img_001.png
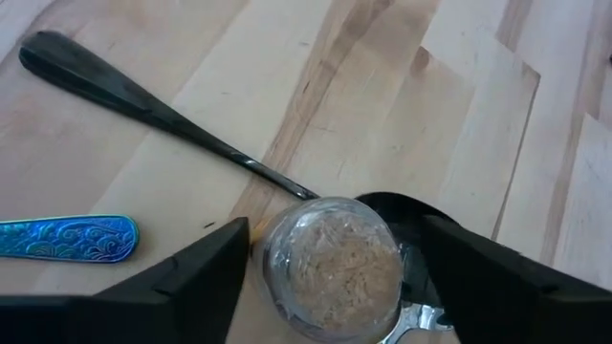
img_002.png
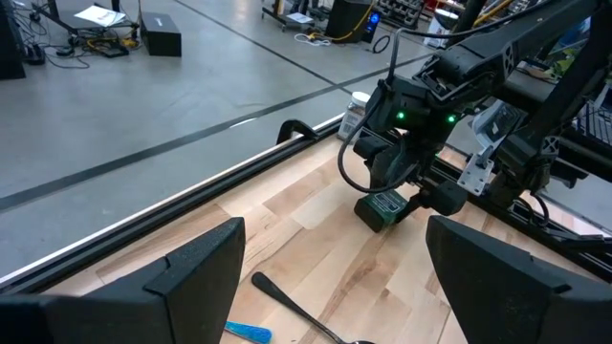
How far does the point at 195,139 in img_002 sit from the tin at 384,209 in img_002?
about 1755mm
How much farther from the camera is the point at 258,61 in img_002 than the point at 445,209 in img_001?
3115mm
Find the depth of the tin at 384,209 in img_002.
about 495mm
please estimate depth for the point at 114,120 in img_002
about 1962mm
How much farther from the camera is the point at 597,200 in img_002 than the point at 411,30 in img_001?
2380mm
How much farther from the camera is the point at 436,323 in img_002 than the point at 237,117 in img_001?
264mm
